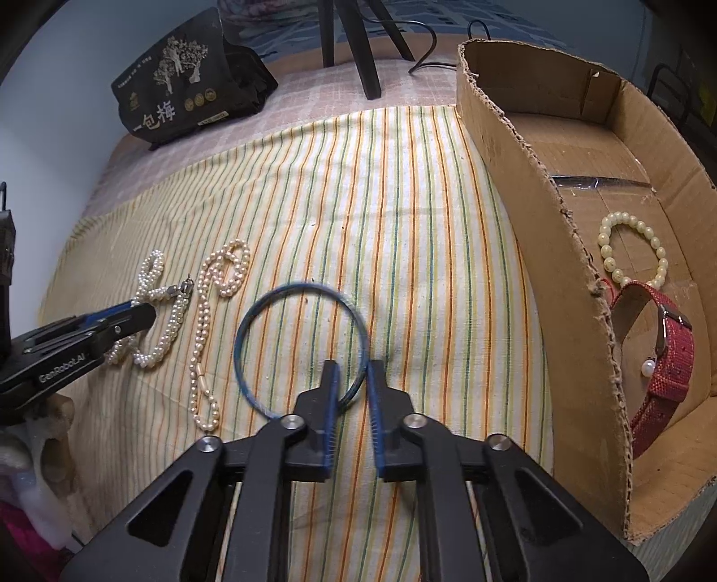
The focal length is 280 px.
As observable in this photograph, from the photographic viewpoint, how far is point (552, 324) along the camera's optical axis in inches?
3.49

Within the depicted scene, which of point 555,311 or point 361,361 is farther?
point 361,361

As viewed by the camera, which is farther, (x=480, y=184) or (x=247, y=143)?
(x=247, y=143)

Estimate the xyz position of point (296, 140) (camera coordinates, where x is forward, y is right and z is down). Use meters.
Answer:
(0.190, -0.044, -0.124)

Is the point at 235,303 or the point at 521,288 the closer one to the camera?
the point at 521,288

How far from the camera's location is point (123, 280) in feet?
0.628

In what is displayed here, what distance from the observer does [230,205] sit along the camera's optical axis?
18.0cm

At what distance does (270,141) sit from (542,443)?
270 mm

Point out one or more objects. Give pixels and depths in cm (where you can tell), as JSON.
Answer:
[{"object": "cardboard box", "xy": [529, 188], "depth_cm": 8.0}, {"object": "pale bead bracelet", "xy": [604, 241]}, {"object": "blue bangle", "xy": [268, 313]}, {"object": "red watch", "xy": [672, 358]}]

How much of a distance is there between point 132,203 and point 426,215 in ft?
1.060

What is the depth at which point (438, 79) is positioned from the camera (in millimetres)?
199

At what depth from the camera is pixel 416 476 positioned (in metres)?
0.066

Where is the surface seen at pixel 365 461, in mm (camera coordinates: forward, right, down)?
(105, 5, 71)

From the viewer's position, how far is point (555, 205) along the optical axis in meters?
0.063

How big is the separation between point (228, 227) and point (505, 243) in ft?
0.565

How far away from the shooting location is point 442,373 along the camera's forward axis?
0.365ft

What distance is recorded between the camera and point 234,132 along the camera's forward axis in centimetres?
23.3

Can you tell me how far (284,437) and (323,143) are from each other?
19.0 cm
